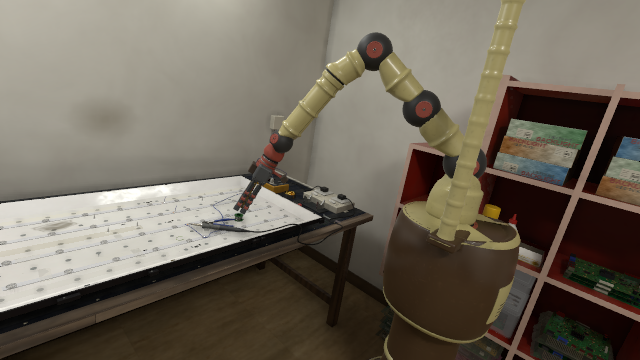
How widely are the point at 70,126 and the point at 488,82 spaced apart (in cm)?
157.1

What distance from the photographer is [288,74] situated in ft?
6.811

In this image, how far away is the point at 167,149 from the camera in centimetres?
164.3

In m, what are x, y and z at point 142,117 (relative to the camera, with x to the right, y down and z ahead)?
(-0.863, -0.304, 1.510)

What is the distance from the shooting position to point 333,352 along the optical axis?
1.698 metres

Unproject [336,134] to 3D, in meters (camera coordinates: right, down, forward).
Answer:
(0.122, -0.335, 2.286)

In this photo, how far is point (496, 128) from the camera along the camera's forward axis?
129.8 cm

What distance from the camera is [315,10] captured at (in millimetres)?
2079

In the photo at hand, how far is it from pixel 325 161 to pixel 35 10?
5.653 feet

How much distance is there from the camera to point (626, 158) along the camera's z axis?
1.039m

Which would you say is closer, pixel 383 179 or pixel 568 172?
pixel 568 172

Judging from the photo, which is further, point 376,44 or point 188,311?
point 188,311

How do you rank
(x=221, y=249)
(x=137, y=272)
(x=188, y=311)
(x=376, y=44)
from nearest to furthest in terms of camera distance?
(x=137, y=272)
(x=376, y=44)
(x=221, y=249)
(x=188, y=311)

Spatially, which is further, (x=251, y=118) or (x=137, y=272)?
(x=251, y=118)

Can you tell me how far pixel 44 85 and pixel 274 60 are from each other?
1.153 metres

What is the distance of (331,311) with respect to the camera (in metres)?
1.859

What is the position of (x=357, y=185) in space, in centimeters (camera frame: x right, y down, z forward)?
(26.7, 3.9, 220.8)

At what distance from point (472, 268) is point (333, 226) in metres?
0.697

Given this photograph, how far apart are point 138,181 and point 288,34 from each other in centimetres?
124.8

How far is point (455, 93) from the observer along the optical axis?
5.564 ft

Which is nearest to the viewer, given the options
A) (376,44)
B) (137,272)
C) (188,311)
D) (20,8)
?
(137,272)

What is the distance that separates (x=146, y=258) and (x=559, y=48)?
1838mm

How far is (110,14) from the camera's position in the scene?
130.3 centimetres
